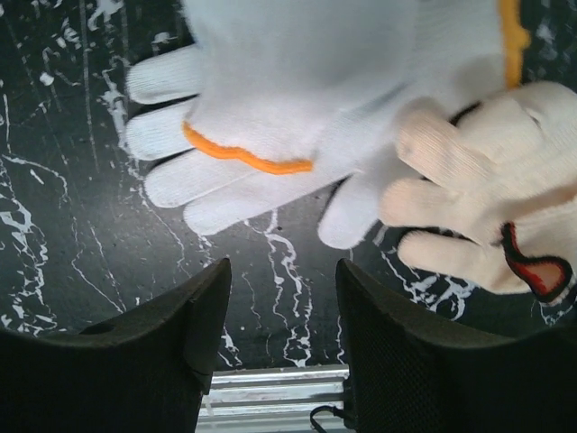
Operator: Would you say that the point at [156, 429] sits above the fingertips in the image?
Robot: No.
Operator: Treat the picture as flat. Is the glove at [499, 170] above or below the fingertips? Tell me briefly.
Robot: In the picture, the glove at [499, 170] is above the fingertips.
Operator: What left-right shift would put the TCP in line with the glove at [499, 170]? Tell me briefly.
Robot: Roughly 12.9 cm right for the glove at [499, 170].
